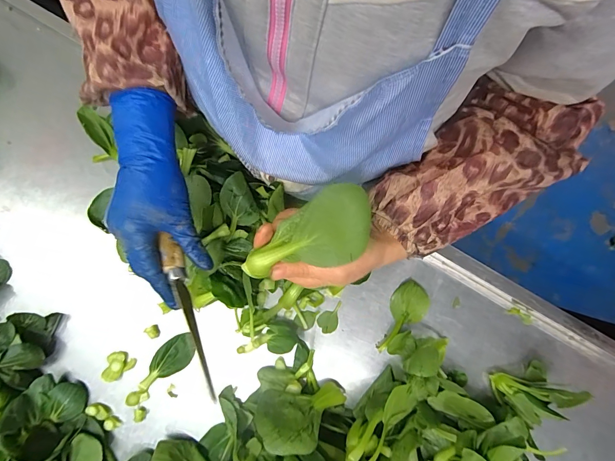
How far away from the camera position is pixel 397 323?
1.420 feet

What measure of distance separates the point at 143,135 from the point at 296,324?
27.0 centimetres

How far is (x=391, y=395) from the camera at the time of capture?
0.383 metres

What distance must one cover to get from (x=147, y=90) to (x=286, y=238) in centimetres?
18.1

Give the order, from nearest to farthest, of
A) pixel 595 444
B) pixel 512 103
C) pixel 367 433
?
pixel 512 103 < pixel 367 433 < pixel 595 444

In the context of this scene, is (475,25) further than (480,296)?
No

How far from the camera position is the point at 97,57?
28.9 cm

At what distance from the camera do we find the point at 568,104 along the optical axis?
0.919 feet

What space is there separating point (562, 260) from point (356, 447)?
1339 millimetres

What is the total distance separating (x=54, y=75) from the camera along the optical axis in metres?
0.502

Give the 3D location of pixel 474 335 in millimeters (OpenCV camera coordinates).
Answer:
(208, 131, 430)

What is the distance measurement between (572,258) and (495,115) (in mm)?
1321

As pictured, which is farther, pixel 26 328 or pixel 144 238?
pixel 26 328

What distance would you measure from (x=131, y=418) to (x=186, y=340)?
11.1cm

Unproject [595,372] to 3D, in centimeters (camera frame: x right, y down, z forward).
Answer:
(35.6, 17.6, 42.3)

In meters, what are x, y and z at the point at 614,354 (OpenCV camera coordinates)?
(0.376, 0.152, 0.419)

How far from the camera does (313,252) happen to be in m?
0.269

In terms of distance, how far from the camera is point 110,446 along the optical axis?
40.5 centimetres

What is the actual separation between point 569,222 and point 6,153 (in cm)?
161.8

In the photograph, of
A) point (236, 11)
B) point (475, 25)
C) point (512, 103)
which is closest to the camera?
point (475, 25)

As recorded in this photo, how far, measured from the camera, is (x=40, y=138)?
49.0 cm

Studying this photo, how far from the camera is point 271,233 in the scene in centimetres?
28.4
